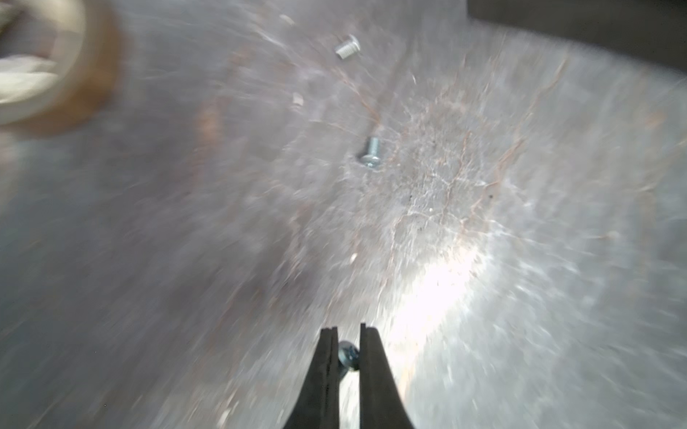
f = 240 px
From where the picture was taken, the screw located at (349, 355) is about 9.9cm away.
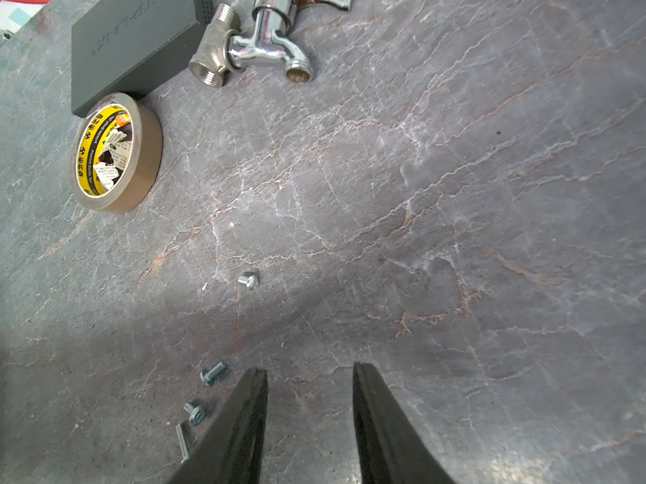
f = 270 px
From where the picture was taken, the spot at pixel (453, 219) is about 14.7cm away.
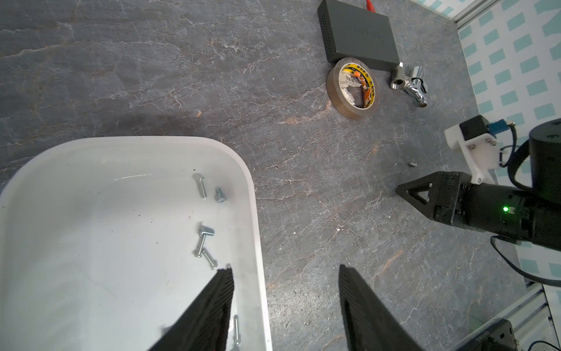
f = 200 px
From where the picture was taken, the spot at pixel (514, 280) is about 44.8cm away.
